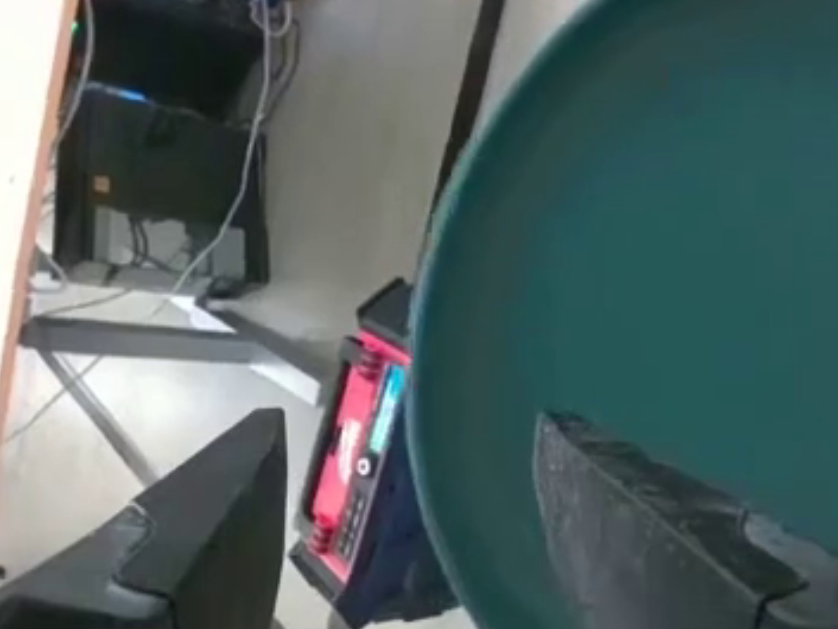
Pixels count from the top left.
The move that takes the tool tip to the dark green plate at 760,264, in its own frame, is 8.9 cm to the right, 0.2 cm up and 7.9 cm forward.
